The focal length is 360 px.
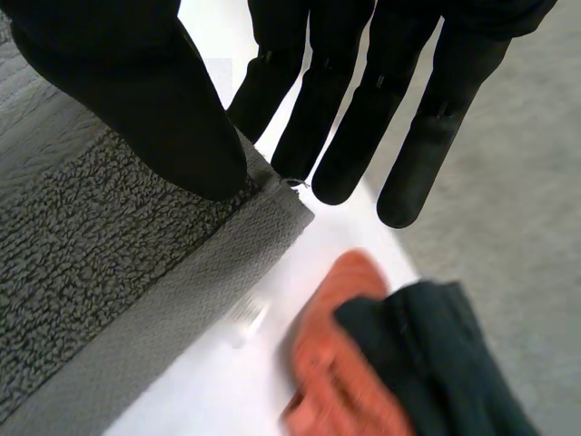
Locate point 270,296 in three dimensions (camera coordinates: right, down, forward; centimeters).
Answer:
(-1.3, 6.4, 28.1)

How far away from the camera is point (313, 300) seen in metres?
0.31

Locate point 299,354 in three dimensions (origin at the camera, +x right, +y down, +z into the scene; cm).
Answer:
(0.8, 9.4, 24.1)

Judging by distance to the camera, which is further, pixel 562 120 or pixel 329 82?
pixel 562 120

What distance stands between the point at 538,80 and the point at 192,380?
55.4 cm

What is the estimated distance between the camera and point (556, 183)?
19.47 inches

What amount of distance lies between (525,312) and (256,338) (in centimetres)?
49.7

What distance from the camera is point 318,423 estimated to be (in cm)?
23.1

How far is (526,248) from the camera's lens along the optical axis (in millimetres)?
533

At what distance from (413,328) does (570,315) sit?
0.45 m

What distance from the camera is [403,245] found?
0.59 meters

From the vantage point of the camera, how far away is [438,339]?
222 mm

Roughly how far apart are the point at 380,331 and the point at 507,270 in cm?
42.2

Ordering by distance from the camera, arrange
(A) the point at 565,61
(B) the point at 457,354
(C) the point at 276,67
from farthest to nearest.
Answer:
(A) the point at 565,61 > (B) the point at 457,354 > (C) the point at 276,67

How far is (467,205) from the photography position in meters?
0.57

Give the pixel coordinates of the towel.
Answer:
[92,273]

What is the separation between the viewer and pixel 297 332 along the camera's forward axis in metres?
0.28

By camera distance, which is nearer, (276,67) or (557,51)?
(276,67)
